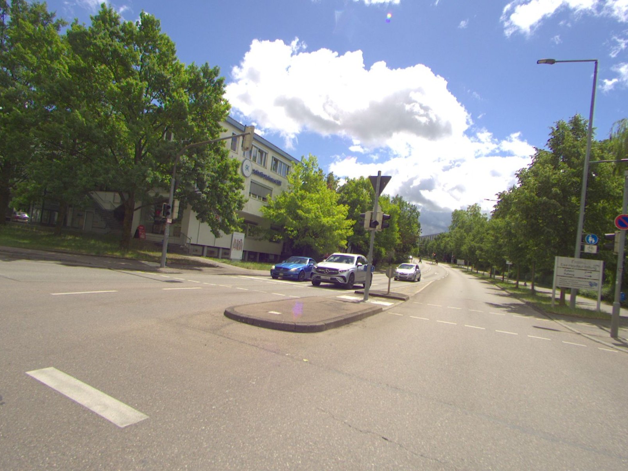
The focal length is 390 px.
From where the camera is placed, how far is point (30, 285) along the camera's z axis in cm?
851

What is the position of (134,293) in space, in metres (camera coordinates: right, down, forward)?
(-4.22, 1.30, 8.99)

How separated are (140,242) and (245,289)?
16183 mm

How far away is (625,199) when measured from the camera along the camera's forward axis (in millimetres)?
16842

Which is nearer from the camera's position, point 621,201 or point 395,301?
point 395,301

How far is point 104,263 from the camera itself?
51.8 feet

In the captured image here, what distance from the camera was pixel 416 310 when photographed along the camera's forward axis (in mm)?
12056

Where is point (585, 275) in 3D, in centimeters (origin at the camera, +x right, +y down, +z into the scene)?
(1066, 151, 1536)

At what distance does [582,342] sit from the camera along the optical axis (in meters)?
9.49

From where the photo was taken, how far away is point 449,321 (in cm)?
1055

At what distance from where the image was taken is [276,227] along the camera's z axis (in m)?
40.9

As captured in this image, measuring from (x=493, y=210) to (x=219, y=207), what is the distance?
15.4 metres

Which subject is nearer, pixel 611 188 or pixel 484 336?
pixel 484 336

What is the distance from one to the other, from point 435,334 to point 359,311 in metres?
1.93

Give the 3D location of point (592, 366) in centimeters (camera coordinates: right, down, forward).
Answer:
(493, 224, 689)

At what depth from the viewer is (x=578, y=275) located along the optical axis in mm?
15388

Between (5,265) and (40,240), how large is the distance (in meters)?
11.7

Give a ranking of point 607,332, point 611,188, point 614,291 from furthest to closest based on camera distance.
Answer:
1. point 614,291
2. point 611,188
3. point 607,332

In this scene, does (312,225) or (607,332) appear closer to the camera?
(607,332)

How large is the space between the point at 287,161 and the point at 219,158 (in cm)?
1801

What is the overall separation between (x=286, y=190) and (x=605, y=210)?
2771cm

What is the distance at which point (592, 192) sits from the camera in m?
16.7

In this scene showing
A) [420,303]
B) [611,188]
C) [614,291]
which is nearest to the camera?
[420,303]
